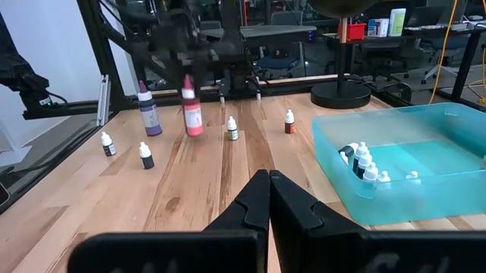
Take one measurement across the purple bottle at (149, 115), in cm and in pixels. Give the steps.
Actual size ~ 12.6 cm
Endpoints: (140, 80), (155, 135)
Size in the image = sqrt((155 - 140)**2 + (135 - 80)**2) = 57 px
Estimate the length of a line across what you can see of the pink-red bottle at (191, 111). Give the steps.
Actual size ~ 12.0 cm
Endpoints: (187, 75), (195, 136)
Size in the image = sqrt((195 - 187)**2 + (136 - 75)**2) = 62 px
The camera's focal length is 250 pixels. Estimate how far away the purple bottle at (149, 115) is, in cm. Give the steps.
Distance = focal length * actual size / size in the image = 250 * 12.6 / 57 = 55.3 cm
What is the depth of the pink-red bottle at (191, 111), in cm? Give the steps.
Distance = focal length * actual size / size in the image = 250 * 12.0 / 62 = 48.4 cm
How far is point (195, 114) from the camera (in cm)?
48.1
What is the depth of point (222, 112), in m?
0.663
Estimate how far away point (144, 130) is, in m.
0.595
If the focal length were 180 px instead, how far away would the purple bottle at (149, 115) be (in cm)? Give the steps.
Distance = focal length * actual size / size in the image = 180 * 12.6 / 57 = 39.8 cm
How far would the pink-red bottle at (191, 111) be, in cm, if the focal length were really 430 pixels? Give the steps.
Distance = focal length * actual size / size in the image = 430 * 12.0 / 62 = 83.2 cm
